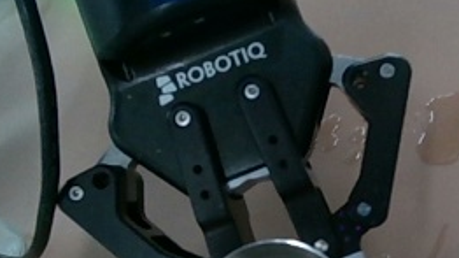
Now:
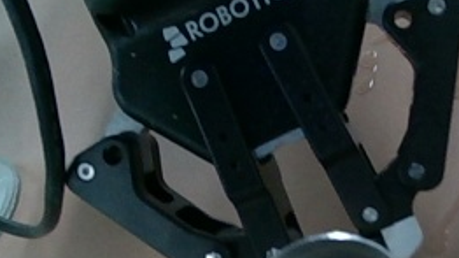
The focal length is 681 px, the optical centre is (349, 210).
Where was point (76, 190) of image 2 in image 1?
moved
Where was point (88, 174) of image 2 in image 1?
moved
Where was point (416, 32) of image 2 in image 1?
moved
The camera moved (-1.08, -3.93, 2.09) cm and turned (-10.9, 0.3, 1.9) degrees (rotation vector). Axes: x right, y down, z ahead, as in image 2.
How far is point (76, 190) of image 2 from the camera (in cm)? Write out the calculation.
Same point in image 1: it moved, so can't triangulate
Depth by eye ≈ 21.4 cm
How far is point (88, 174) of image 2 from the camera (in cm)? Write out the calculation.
Same point in image 1: it moved, so can't triangulate
Depth by eye ≈ 21.2 cm
